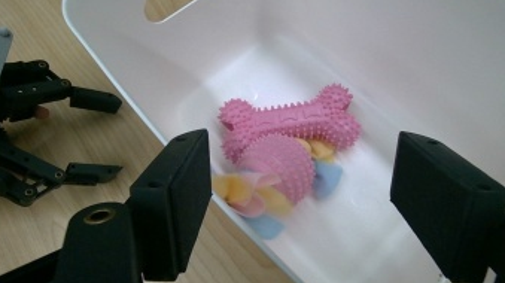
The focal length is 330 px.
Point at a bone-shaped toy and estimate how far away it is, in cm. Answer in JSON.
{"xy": [313, 119], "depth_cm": 26.8}
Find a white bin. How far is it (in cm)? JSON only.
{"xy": [461, 64], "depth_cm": 21.4}
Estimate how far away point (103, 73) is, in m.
0.332
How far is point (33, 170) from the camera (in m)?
0.232
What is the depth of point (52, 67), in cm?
33.6
